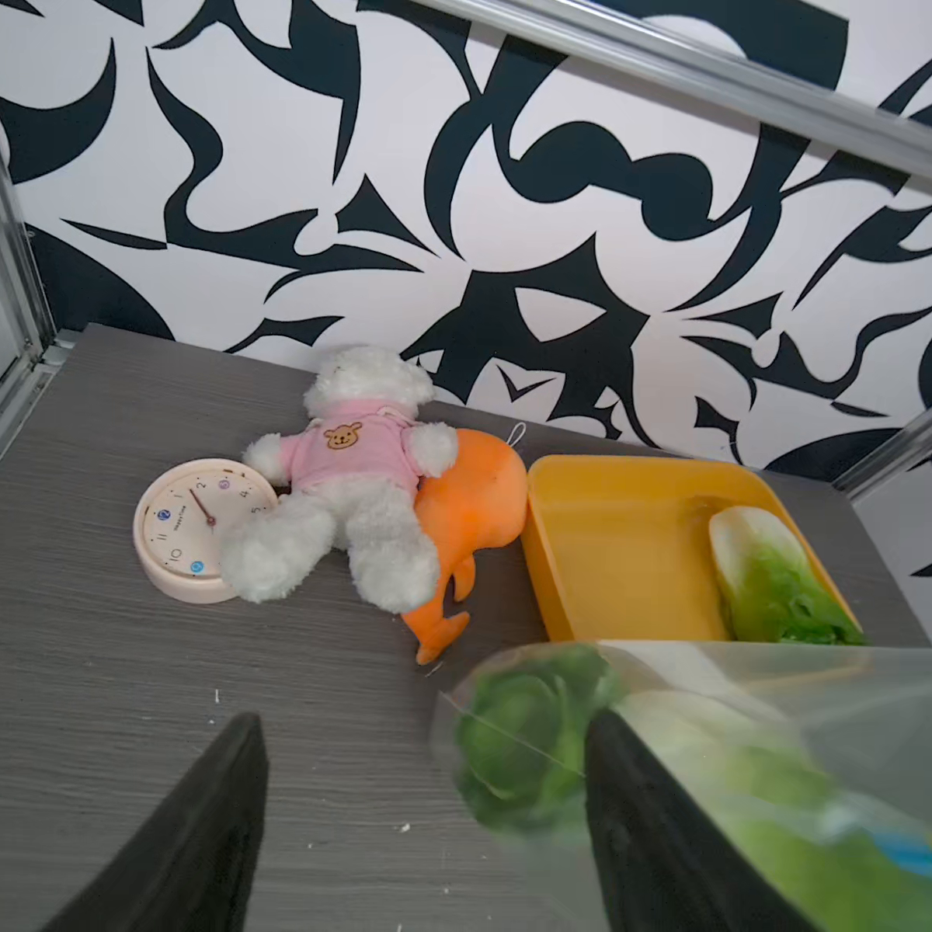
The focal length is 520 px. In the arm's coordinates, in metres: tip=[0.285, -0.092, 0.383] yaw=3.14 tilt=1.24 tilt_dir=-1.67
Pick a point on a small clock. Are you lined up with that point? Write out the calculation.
Small clock: pixel (203, 496)
Where the gripper would land if it went straight down: (270, 907)
Error right in the picture: about -0.113 m
Error up in the picture: about 0.268 m
Picture right, in the arm's axes = (cos(yaw), sin(yaw)) = (cos(3.14), sin(3.14)) = (-1.000, 0.002)
Picture up, in the arm's axes = (-sin(yaw), cos(yaw)) = (-0.002, -1.000)
Move = error right * picture right + error up * picture up = -0.113 * (-1.000, 0.002) + 0.268 * (-0.002, -1.000) = (0.112, -0.268) m
Target = tip + move = (0.285, -0.092) + (0.112, -0.268) = (0.397, -0.360) m
Distance to move = sqrt(0.112^2 + (-0.268)^2) = 0.290 m
Lined up (within 0.02 m)? 0.290 >= 0.02, so no
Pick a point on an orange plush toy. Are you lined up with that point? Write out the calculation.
Orange plush toy: pixel (472, 502)
Where the gripper would land if it went straight down: (270, 907)
Error right in the picture: about 0.130 m
Error up in the picture: about 0.273 m
Picture right, in the arm's axes = (cos(yaw), sin(yaw)) = (cos(3.14), sin(3.14)) = (-1.000, 0.002)
Picture up, in the arm's axes = (-sin(yaw), cos(yaw)) = (-0.002, -1.000)
Move = error right * picture right + error up * picture up = 0.130 * (-1.000, 0.002) + 0.273 * (-0.002, -1.000) = (-0.131, -0.273) m
Target = tip + move = (0.285, -0.092) + (-0.131, -0.273) = (0.154, -0.365) m
Distance to move = sqrt((-0.131)^2 + (-0.273)^2) = 0.303 m
Lined up (within 0.02 m)? 0.303 >= 0.02, so no
